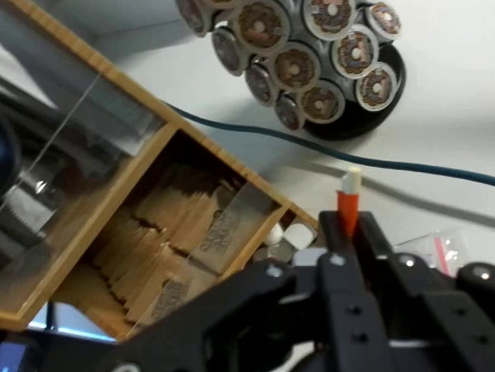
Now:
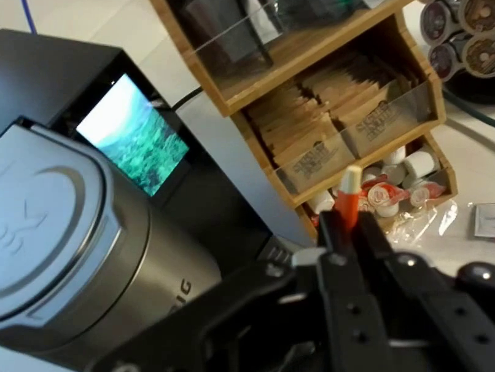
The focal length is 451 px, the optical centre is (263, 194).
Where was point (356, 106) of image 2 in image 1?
[192, 226]
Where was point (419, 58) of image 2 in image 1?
[228, 161]
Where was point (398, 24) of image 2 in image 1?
[192, 135]
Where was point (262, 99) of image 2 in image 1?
[100, 246]
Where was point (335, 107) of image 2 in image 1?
[173, 234]
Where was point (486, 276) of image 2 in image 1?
on the gripper
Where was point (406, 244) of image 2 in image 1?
hidden
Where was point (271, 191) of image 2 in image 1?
hidden
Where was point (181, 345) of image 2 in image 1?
on the gripper
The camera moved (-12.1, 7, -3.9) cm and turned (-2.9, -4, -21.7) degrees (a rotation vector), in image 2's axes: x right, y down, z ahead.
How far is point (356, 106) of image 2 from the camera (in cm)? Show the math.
Match in image 1: (192, 226)
Lens distortion: small
Without the rotation = (192, 226) rotated by (2.9, 4, 21.7) degrees = (221, 181)
Disparity in x = 221 - 356 = -135 px
Pixels from centre = 221 - 263 = -42 px
Depth = (focal length * move right - pixels from centre * move ahead) / disparity = (451 * (-12.1) - (-42) * (-3.9)) / (-135) = (-5457.1 - 163.8) / (-135) = -5620.9 / (-135) = 41.6 cm
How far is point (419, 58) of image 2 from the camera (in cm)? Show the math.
Match in image 1: (228, 161)
Lens distortion: small
Without the rotation = (228, 161) rotated by (2.9, 4, 21.7) degrees = (278, 134)
Disparity in x = 278 - 419 = -141 px
Pixels from centre = 278 - 263 = 15 px
Depth = (focal length * move right - pixels from centre * move ahead) / disparity = (451 * (-12.1) - 15 * (-3.9)) / (-141) = (-5457.1 - (-58.5)) / (-141) = -5398.6 / (-141) = 38.3 cm
